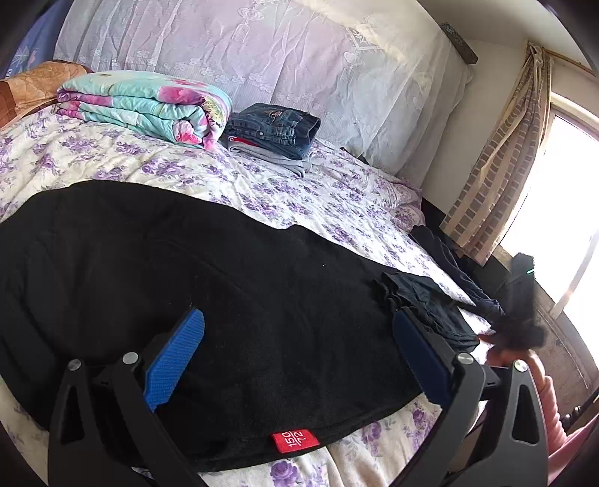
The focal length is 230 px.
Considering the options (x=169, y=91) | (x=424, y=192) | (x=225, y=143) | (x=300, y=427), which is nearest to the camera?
(x=300, y=427)

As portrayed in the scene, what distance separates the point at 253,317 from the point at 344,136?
89.1 cm

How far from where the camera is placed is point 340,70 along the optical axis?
2.302 feet

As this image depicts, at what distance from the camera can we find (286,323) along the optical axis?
163 mm

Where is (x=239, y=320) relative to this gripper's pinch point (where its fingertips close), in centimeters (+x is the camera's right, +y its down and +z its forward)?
(-3.7, 1.3, 0.8)

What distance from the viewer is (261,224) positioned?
0.24 m

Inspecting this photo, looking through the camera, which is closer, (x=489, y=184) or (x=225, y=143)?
(x=225, y=143)

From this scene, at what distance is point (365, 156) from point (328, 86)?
356 mm

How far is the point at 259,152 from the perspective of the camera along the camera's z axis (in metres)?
0.60

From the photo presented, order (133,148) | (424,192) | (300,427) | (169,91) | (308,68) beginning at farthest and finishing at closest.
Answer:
(424,192) → (308,68) → (169,91) → (133,148) → (300,427)

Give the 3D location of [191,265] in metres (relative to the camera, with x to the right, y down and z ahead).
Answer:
(-0.072, 0.013, 0.144)

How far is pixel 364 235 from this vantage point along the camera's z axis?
0.48m

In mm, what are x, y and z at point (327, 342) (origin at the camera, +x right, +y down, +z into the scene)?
(23, 76, 169)

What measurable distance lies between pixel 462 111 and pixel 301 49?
1000 millimetres

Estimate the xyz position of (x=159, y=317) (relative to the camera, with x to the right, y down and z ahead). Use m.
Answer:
(-0.073, 0.037, 0.102)

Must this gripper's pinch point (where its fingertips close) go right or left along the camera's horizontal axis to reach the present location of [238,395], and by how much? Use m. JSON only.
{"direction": "left", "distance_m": 0.030}

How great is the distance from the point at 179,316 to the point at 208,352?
25mm

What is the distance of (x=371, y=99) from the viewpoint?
2.561ft

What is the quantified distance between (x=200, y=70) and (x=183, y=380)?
2.890 ft

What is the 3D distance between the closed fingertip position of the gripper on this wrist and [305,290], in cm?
8.0

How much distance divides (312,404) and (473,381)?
0.10 m

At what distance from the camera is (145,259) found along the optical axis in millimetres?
122

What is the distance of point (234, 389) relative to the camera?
0.10m

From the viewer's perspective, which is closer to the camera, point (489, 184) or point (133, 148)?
point (133, 148)

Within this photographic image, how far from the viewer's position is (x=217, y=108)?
1.301ft

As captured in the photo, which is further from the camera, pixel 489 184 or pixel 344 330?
pixel 489 184

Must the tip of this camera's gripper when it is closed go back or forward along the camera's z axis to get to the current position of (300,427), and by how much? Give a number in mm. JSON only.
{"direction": "back", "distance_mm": 35}
